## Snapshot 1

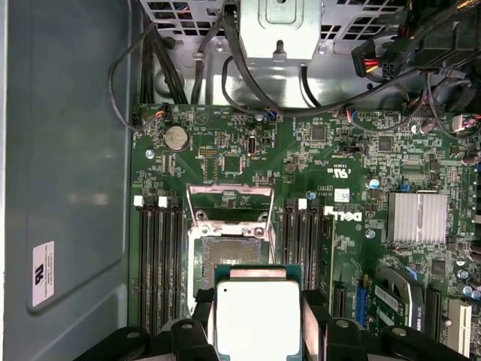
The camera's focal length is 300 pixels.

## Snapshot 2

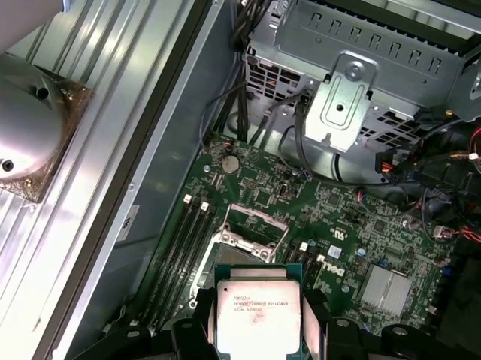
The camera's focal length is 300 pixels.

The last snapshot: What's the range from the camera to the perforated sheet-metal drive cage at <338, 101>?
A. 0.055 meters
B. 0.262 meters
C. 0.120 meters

B

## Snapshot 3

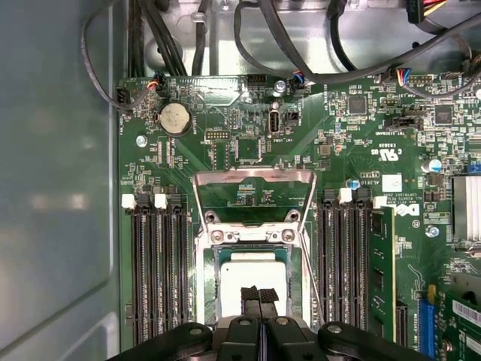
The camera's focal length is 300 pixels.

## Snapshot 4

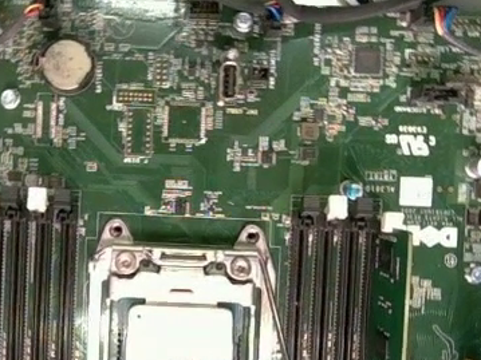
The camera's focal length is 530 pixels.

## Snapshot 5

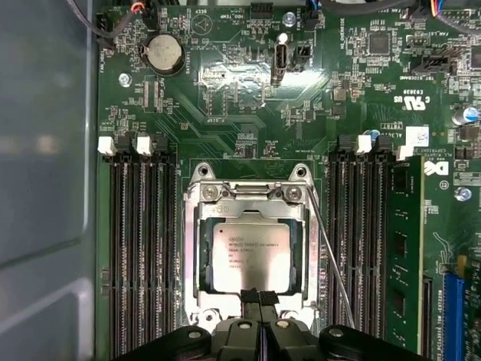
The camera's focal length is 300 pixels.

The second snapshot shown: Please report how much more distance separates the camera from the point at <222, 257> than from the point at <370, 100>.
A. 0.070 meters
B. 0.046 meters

A

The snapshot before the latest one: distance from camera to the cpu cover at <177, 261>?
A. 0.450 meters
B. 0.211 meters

B

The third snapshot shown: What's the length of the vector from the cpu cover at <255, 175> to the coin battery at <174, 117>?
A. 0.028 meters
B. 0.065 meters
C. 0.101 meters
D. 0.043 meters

B

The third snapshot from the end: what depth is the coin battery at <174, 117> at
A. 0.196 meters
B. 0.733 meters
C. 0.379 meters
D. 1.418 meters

A

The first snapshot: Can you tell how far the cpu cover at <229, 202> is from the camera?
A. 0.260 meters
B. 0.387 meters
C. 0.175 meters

A

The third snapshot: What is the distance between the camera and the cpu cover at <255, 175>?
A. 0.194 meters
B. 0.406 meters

A

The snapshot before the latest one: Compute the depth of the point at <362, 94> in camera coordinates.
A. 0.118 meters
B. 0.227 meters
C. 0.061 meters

B

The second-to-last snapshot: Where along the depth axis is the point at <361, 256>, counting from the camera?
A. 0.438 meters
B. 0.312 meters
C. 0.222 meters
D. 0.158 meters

C

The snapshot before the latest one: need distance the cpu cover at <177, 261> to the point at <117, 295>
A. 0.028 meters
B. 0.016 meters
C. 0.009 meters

A

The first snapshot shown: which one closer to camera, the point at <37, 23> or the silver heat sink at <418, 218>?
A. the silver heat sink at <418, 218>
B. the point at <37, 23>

B

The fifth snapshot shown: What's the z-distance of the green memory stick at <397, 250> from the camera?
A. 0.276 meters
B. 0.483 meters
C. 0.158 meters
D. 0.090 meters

C

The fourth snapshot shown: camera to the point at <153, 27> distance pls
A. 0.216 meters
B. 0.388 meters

A

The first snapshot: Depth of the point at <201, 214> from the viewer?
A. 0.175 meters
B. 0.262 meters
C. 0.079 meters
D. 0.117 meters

B

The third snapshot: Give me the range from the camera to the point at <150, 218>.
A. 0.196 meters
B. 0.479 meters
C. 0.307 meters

A

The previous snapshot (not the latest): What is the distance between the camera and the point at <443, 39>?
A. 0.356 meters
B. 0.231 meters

B

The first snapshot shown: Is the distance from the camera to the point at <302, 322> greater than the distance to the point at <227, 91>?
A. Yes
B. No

B

